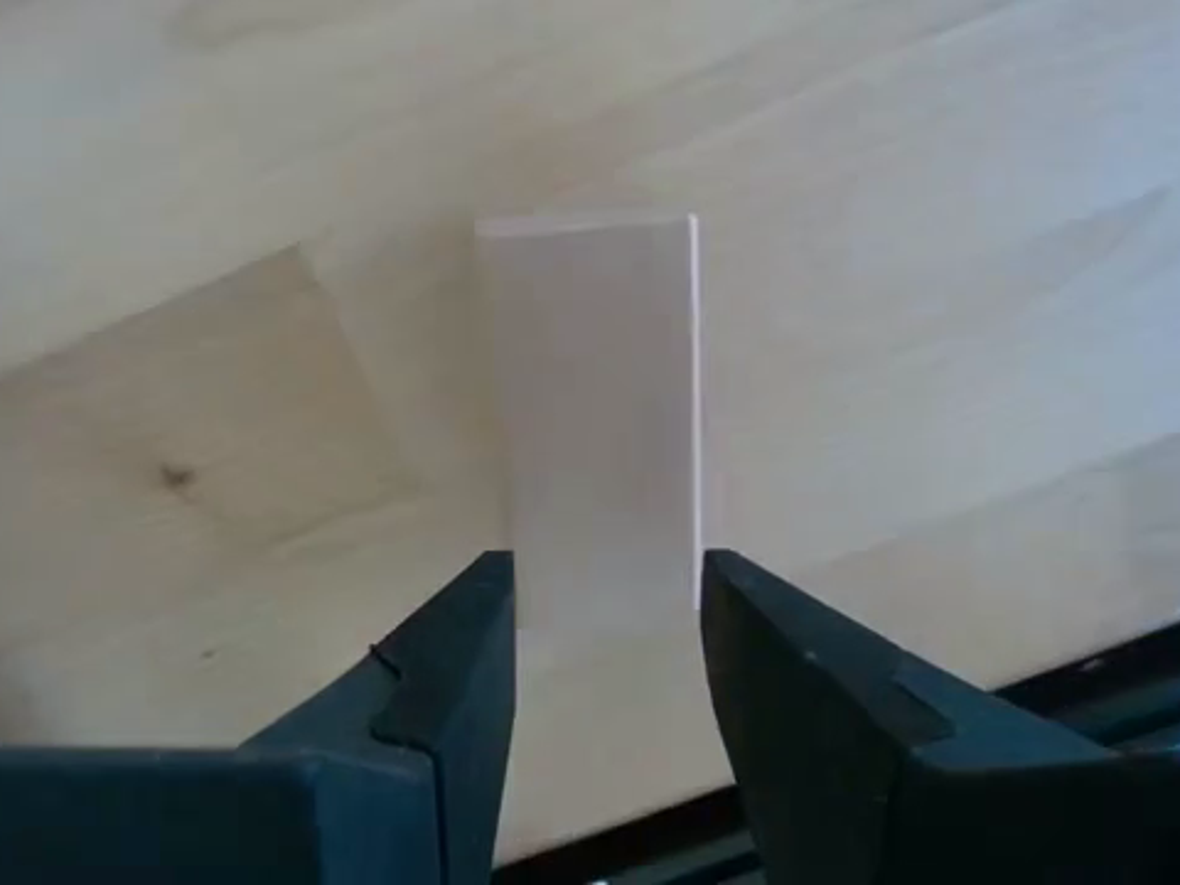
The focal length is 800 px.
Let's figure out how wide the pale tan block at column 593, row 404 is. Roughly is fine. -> About 4 centimetres
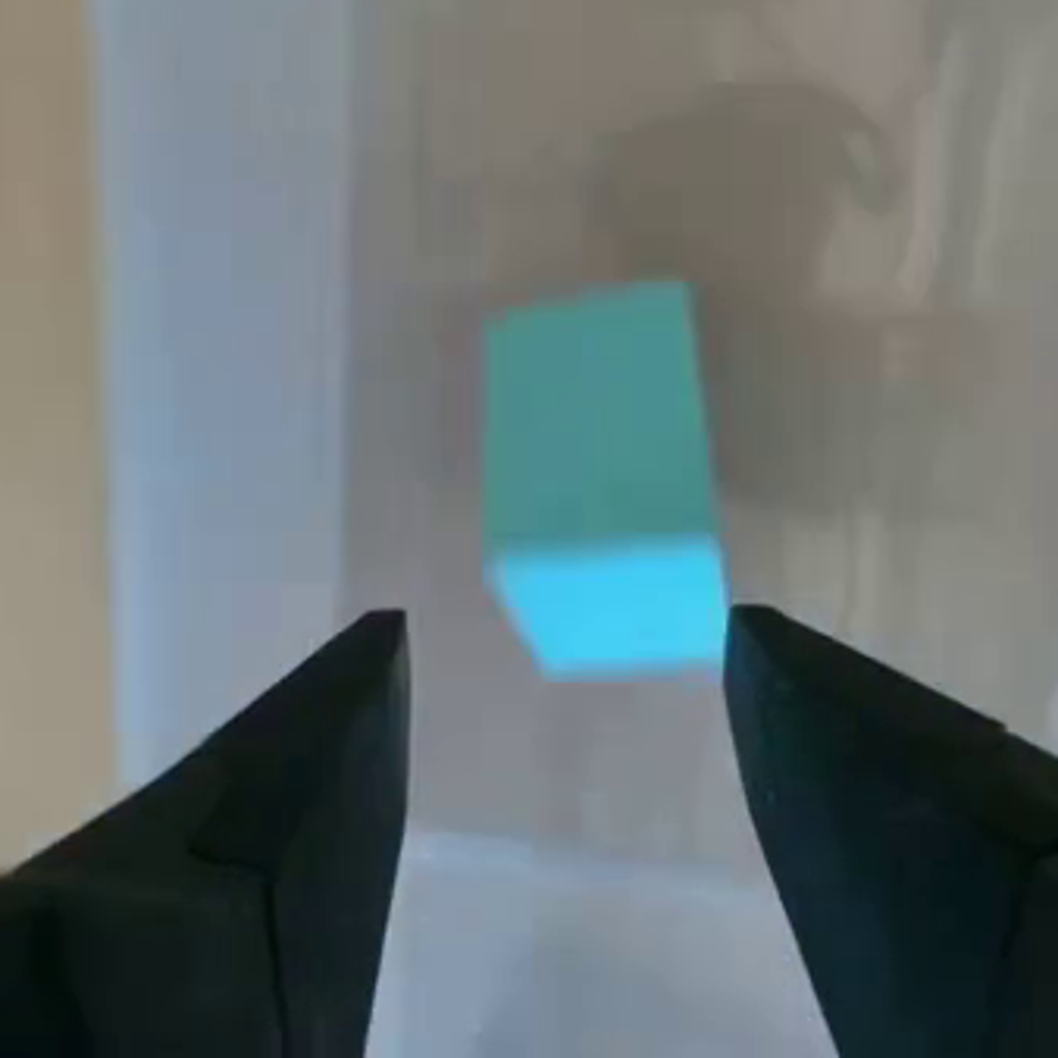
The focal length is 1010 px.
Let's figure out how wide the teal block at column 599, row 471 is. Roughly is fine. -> About 3 centimetres
